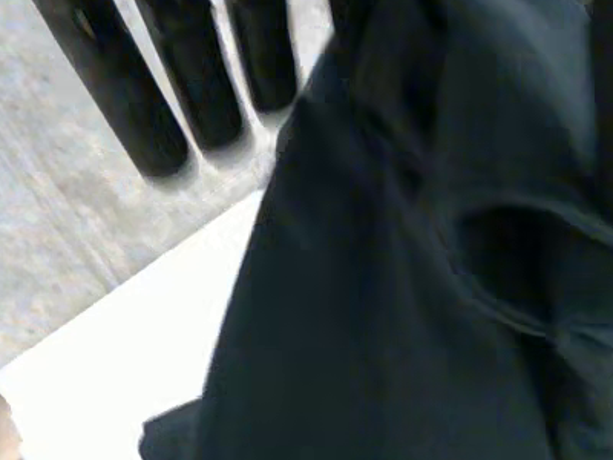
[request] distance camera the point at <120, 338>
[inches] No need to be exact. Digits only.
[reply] 21
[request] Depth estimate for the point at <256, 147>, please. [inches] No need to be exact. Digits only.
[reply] 28
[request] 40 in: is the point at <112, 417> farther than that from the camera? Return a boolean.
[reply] False
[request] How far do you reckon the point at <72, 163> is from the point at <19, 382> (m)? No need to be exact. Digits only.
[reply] 0.21
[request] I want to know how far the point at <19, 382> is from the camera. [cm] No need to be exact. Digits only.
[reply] 55
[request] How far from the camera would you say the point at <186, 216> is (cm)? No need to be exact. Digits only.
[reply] 68
